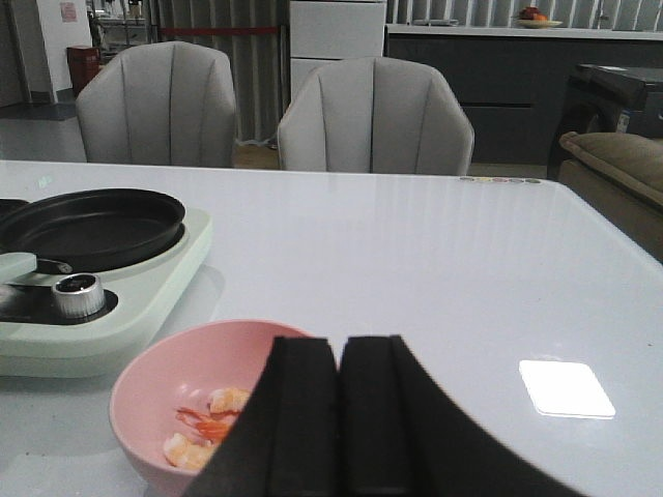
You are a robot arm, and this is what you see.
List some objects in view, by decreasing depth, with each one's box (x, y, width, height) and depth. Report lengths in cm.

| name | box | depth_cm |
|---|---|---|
| gray upholstered chair | [77, 41, 159, 127] | 157.8 |
| gray upholstered chair | [278, 57, 195, 118] | 134.0 |
| black frying pan | [0, 188, 185, 86] | 52.3 |
| white square | [519, 360, 96, 59] | 39.7 |
| shrimp | [209, 387, 41, 27] | 34.8 |
| portable gas stove | [0, 209, 212, 169] | 34.6 |
| shrimp | [176, 407, 56, 36] | 32.1 |
| shrimp | [163, 433, 56, 37] | 30.8 |

